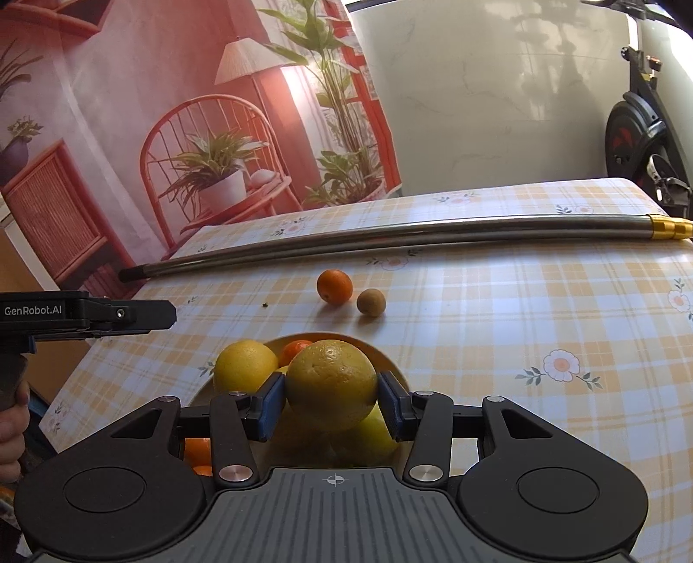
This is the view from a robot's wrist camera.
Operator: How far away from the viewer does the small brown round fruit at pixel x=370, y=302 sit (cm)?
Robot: 29.9 centimeters.
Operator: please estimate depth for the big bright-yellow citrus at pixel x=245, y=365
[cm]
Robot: 23.7 centimeters.
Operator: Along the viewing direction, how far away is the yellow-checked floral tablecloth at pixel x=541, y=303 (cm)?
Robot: 24.6 centimeters.
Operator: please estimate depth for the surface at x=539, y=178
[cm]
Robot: 116.2 centimeters.
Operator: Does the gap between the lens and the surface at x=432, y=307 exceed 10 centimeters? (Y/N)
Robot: Y.
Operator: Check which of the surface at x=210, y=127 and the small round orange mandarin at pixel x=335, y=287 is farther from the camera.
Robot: The surface at x=210, y=127.
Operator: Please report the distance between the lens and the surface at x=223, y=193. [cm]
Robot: 82.9 centimeters.
